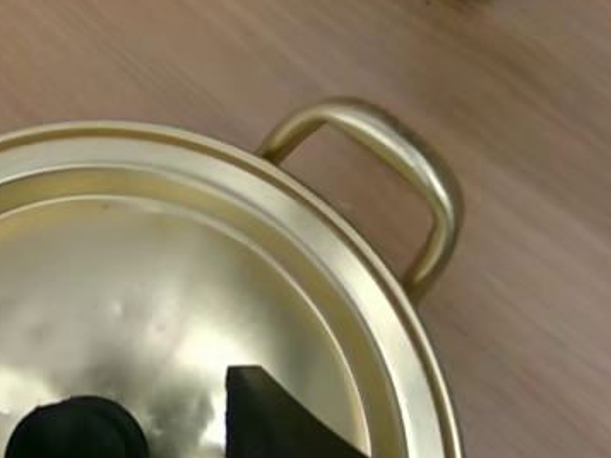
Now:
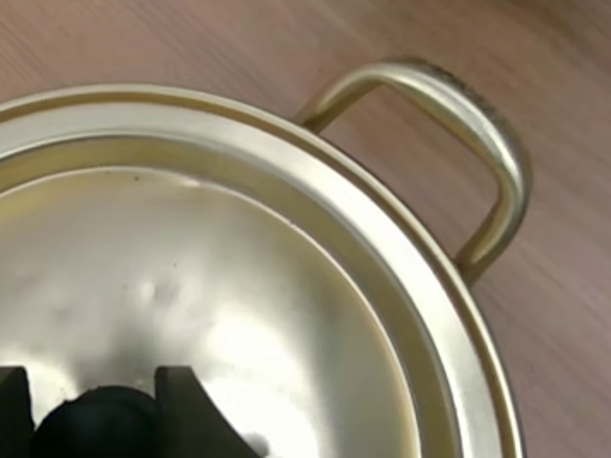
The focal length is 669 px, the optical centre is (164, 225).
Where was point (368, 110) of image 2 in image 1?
[337, 151]
